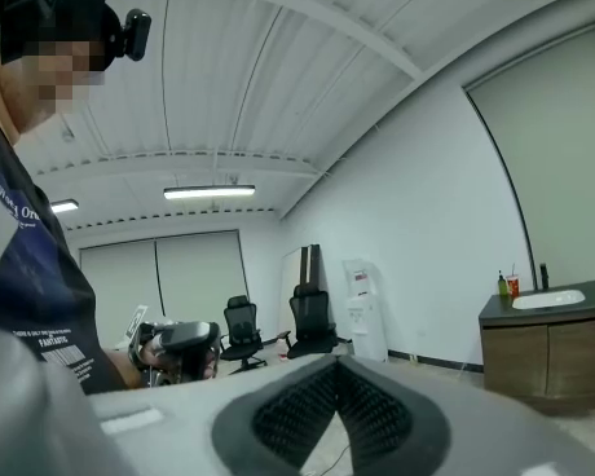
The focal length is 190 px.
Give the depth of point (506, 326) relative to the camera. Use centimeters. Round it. The depth is 58 cm.
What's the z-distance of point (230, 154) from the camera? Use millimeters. About 2351 mm.
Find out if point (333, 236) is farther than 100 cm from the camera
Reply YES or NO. YES.
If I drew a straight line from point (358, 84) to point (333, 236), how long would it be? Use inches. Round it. Around 75 in, point to point.
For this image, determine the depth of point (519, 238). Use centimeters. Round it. Around 81 cm.
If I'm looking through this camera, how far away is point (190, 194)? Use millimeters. 2340 mm, roughly.
